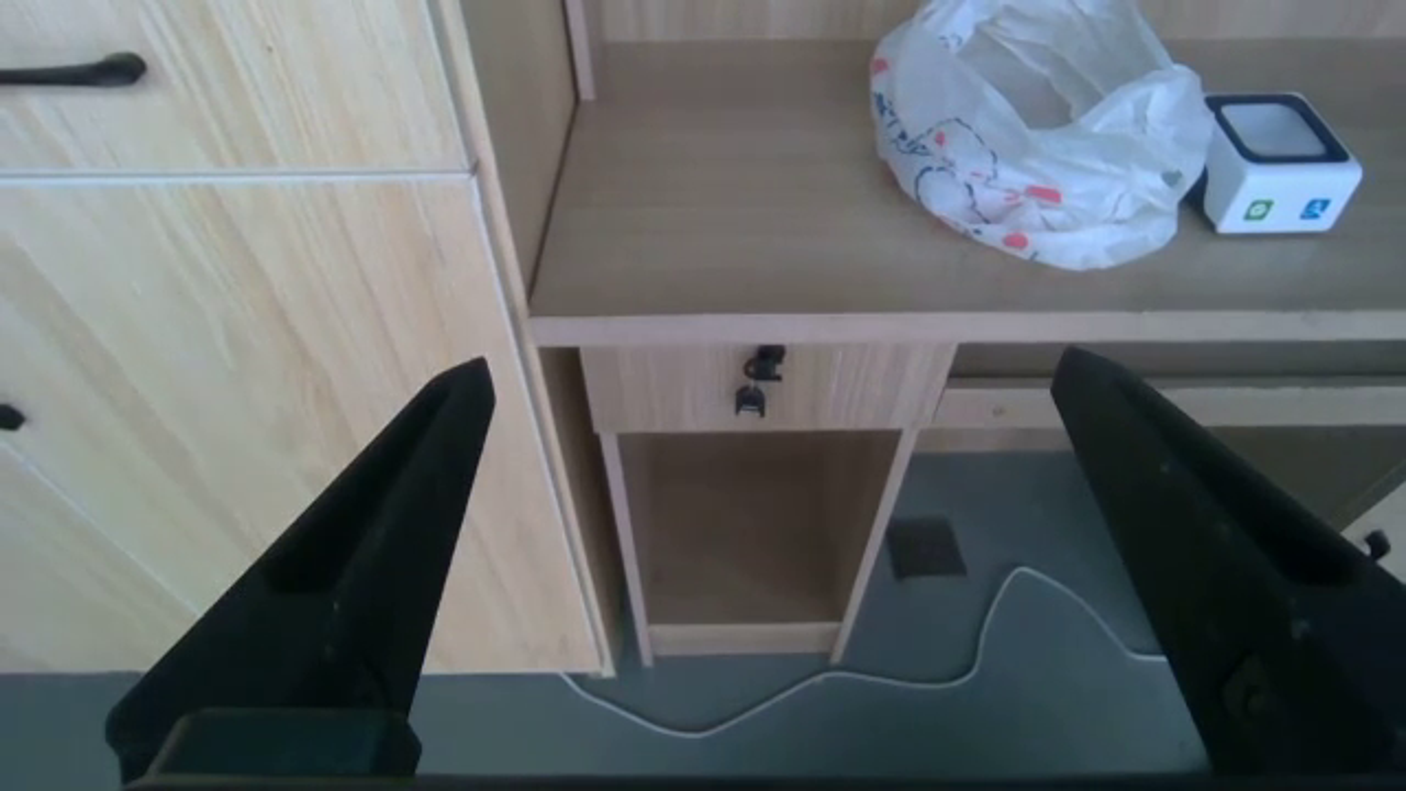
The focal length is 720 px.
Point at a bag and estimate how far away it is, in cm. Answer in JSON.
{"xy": [1086, 143], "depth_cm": 48.0}
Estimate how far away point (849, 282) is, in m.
0.53
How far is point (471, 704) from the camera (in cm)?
102.7
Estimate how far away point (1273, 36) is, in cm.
80.9
